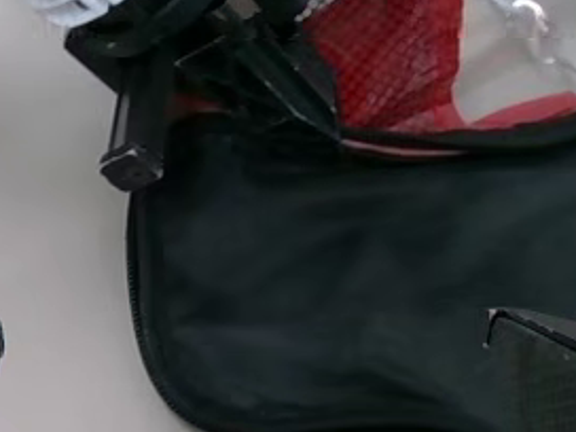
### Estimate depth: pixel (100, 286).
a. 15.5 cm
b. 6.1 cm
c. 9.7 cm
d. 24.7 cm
d

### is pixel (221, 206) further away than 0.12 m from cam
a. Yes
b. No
a

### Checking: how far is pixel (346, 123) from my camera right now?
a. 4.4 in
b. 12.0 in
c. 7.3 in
b

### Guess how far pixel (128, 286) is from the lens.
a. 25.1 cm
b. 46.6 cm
a

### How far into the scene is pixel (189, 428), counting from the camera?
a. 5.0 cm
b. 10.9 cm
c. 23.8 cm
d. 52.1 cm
c

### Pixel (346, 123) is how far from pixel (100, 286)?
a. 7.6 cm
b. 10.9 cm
b

